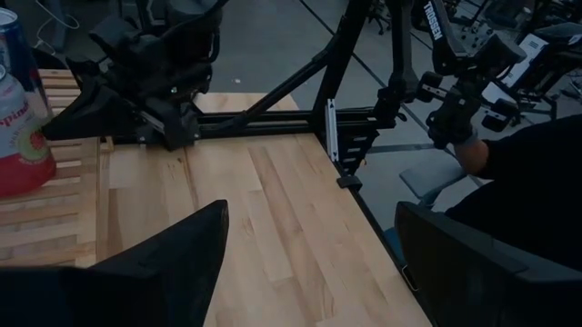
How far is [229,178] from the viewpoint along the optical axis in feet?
1.998

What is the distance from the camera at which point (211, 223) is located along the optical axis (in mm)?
85

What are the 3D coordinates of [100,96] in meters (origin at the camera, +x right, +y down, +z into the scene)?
(-0.211, -0.077, 0.320)

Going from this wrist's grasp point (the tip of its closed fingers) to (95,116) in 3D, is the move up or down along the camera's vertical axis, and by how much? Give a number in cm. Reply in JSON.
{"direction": "up", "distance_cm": 7.3}

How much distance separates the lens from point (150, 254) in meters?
0.064

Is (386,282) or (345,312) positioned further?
(386,282)

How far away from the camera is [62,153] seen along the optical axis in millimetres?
350

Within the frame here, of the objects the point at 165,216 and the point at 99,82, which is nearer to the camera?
the point at 99,82

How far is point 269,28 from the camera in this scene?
11.336 feet

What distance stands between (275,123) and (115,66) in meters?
0.451

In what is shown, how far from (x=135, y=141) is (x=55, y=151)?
268 millimetres

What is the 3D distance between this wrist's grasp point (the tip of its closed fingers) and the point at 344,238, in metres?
0.488

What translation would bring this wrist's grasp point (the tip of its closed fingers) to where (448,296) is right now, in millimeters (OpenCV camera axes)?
(32, 16, -31)

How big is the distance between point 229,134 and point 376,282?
44.3cm

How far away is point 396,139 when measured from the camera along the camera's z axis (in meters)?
2.511

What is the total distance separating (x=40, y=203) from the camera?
0.301 meters

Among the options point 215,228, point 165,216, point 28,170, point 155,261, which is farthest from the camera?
point 165,216

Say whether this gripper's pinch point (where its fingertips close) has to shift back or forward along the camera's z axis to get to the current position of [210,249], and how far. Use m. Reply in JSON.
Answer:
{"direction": "back", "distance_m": 0.024}

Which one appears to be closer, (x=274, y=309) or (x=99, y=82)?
(x=99, y=82)

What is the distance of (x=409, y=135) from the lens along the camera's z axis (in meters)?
2.611

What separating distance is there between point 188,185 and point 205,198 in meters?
0.045

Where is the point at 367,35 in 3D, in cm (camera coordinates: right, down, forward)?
(108.8, -189.6, 425.3)

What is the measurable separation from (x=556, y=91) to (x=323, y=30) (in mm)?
2972

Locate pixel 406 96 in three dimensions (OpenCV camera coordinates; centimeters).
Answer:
(31.6, -19.3, 81.2)

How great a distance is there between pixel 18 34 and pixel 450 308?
42.5 centimetres

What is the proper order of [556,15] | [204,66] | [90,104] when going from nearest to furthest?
[90,104] → [204,66] → [556,15]

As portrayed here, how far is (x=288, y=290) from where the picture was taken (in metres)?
0.474
